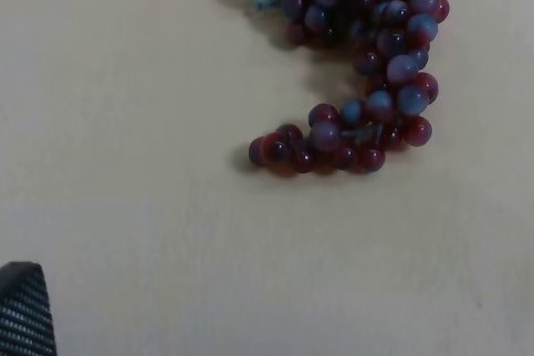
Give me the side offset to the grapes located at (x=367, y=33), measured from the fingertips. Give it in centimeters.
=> 5.1 right
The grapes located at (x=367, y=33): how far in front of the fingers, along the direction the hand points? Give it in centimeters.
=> 32.2
